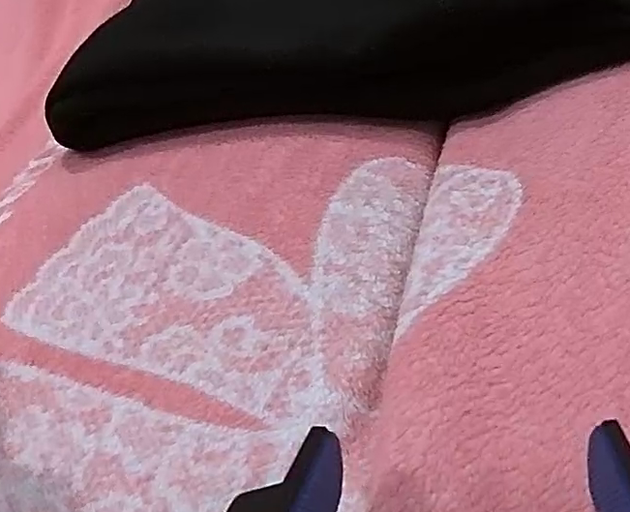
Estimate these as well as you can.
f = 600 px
distance the surface at (486, 387) and the surface at (455, 269)
(in m) Just the number.
=> 0.045
For the surface at (455, 269) and the surface at (403, 214), which is farther from the camera?
=> surface at (403, 214)
What's the range from the camera to the surface at (2, 357) in m? Just the number.
=> 0.194
How far away from the viewer does the surface at (355, 424) sit in m? Just the number.
=> 0.142
How far does the surface at (176, 219) sit from the surface at (355, 424) in m? Just the number.
=> 0.116
If I'm looking through this camera, how far away is the surface at (486, 387) in m? Just the number.
=> 0.137
Given the surface at (219, 75) and the surface at (176, 219), return the one farther from the camera.
=> surface at (219, 75)
